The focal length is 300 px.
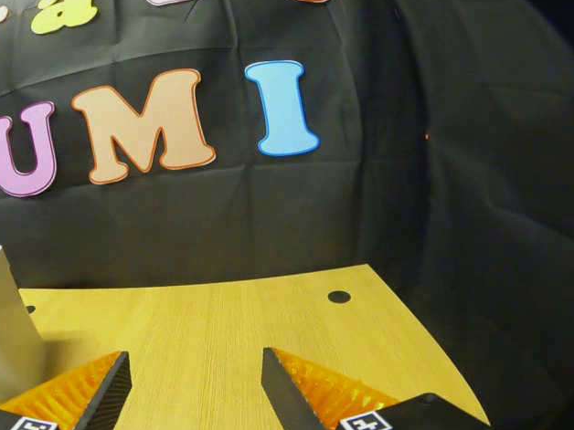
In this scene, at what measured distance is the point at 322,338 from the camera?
1.733 ft

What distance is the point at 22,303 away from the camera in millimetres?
355

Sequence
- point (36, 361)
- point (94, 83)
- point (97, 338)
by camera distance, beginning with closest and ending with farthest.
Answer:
point (36, 361)
point (97, 338)
point (94, 83)

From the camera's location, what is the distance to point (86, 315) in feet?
1.832

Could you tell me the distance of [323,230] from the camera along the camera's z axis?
2.686ft

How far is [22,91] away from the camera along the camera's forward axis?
538mm

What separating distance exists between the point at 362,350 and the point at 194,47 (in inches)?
33.15

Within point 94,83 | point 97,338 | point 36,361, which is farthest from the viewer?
point 94,83

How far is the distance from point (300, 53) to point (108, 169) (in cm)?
61.2

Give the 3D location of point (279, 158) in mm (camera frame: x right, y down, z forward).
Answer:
(-13, -160, 746)

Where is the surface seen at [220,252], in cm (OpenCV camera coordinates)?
(-17.3, 11.1, 77.5)

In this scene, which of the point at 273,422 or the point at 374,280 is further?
the point at 374,280

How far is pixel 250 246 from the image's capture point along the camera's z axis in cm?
78.7

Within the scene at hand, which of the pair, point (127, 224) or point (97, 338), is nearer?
point (97, 338)

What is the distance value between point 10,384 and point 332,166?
0.875 m

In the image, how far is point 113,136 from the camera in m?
0.643

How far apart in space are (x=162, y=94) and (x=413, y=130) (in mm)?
693

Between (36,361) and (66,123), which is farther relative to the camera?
(66,123)

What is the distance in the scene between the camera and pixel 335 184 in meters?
0.794

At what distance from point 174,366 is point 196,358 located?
44 mm

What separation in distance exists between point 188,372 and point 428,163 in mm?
870

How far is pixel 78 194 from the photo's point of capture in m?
0.653

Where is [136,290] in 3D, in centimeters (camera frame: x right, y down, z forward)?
(-38.7, 22.5, 69.4)
